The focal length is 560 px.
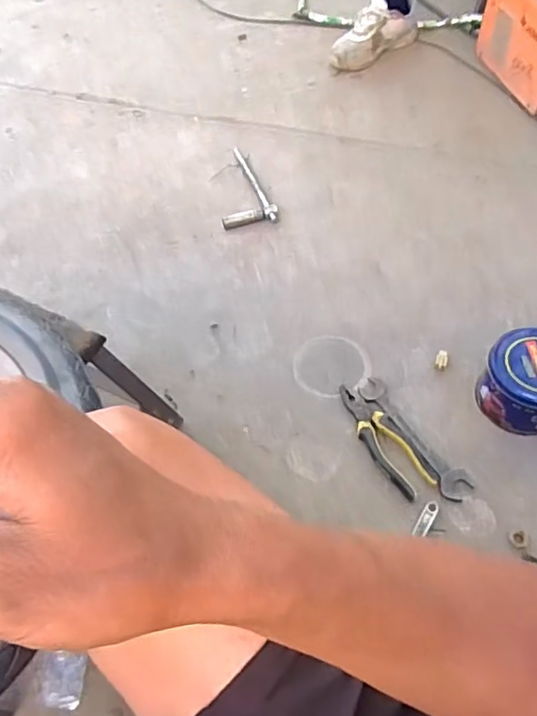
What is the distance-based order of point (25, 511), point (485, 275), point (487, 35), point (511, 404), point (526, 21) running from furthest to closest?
1. point (487, 35)
2. point (526, 21)
3. point (485, 275)
4. point (511, 404)
5. point (25, 511)

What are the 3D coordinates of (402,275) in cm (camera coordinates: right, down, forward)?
(23.3, -14.3, 97.7)

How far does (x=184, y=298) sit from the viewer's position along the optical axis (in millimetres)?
973

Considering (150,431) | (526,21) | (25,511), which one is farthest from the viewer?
(526,21)

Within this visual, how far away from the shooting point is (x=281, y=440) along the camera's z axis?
81.5cm

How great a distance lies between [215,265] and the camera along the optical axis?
1.009 metres

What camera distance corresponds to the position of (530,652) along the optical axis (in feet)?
0.822

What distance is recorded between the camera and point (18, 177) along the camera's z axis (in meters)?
1.172

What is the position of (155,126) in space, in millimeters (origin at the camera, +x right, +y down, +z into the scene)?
(-242, -498, 1205)

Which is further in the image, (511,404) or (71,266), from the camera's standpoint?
(71,266)

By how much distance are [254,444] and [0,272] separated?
22.94 inches

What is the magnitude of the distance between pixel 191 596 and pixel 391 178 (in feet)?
3.429

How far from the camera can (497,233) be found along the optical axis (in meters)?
1.015

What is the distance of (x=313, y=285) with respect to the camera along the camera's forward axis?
0.970m

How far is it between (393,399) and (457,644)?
60.2 cm

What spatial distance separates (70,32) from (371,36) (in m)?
0.766

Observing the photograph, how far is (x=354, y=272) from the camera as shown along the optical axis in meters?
0.983

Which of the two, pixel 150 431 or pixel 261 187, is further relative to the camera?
pixel 261 187

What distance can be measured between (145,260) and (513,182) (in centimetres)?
70.8

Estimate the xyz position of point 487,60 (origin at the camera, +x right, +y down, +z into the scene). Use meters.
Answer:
(0.466, -0.635, 1.197)

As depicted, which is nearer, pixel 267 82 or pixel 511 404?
pixel 511 404

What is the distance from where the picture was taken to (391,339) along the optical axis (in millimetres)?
903

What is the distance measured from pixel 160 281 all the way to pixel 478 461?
1.967ft
